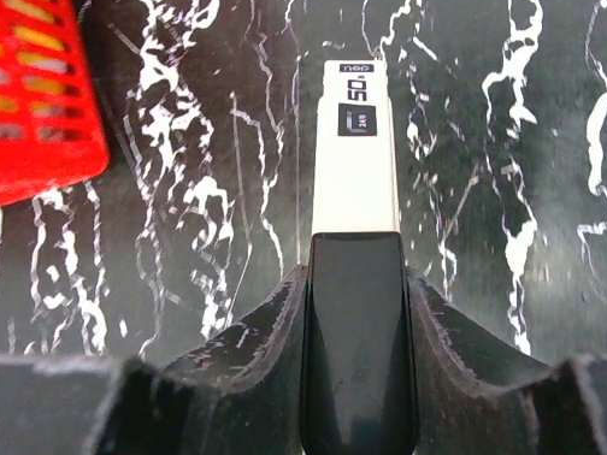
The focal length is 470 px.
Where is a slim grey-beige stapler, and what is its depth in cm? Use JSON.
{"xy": [354, 166], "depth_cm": 14.7}
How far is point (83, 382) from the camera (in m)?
0.035
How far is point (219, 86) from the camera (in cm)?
28.8
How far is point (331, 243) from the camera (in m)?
0.131
